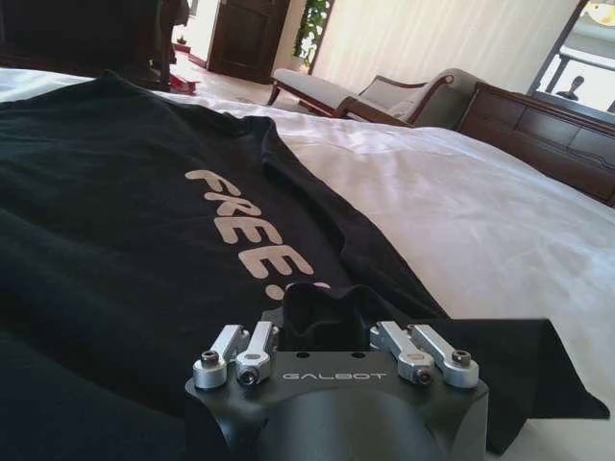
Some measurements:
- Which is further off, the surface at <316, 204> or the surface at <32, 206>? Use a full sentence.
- Ranking the surface at <316, 204> and the surface at <32, 206> by depth, the farther comes out as the surface at <316, 204>.
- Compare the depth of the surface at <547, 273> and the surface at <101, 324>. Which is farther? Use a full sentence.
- Measured from the camera, the farther of the surface at <547, 273> and the surface at <101, 324> is the surface at <547, 273>.
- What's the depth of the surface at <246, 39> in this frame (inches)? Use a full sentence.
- The surface at <246, 39> sits 183.4 in from the camera.
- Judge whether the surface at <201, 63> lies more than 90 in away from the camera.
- yes
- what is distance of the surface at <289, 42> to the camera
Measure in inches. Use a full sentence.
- The z-distance from the camera to the surface at <289, 42> is 198.5 in.
